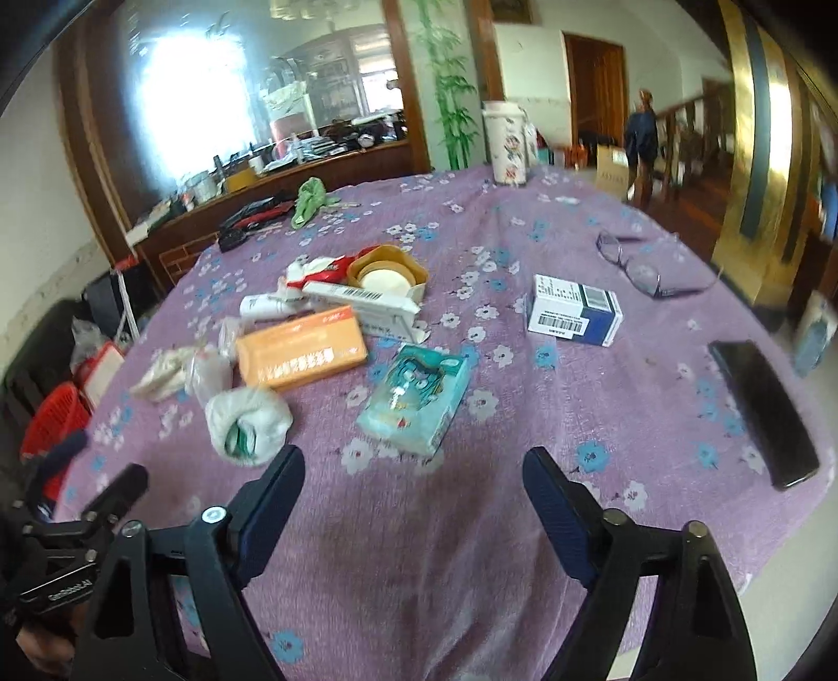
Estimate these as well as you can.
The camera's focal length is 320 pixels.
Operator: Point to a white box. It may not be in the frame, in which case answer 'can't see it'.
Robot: (366, 309)
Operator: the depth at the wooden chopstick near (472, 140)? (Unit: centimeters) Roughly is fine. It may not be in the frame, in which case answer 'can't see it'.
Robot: can't see it
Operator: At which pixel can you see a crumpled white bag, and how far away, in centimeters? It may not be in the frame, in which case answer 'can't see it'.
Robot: (247, 419), 19 cm
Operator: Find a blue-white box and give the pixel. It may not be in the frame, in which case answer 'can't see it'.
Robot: (573, 309)
